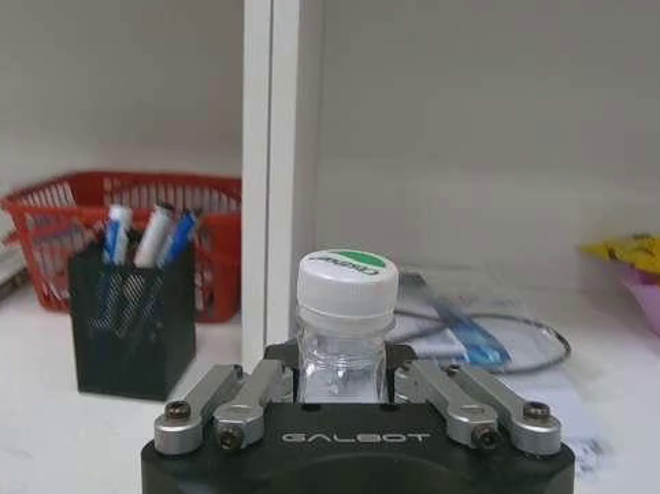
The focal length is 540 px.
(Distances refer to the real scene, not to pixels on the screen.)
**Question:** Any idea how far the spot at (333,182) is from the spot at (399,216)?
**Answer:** 8.9 centimetres.

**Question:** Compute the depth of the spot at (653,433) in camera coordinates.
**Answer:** 40.3 centimetres.

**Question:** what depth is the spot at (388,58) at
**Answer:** 59.0 centimetres.

